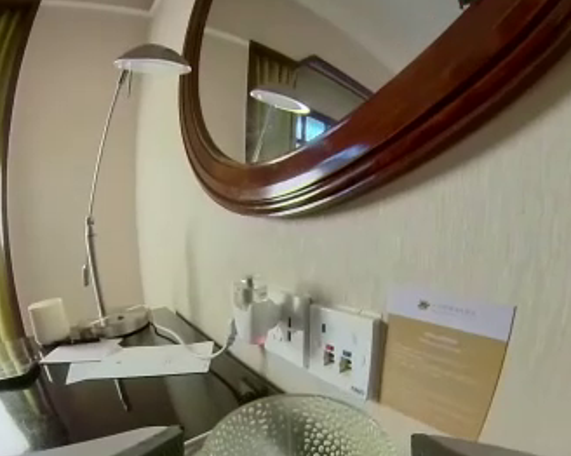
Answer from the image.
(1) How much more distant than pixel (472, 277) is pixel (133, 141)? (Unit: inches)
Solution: 43 inches.
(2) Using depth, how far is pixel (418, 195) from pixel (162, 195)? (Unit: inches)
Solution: 32 inches.
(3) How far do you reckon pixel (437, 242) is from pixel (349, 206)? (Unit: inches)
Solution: 4 inches.
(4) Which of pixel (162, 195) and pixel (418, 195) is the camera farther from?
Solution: Pixel (162, 195).
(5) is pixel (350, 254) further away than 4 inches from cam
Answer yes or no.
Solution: Yes.
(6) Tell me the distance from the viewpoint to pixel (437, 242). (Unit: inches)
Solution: 7 inches.
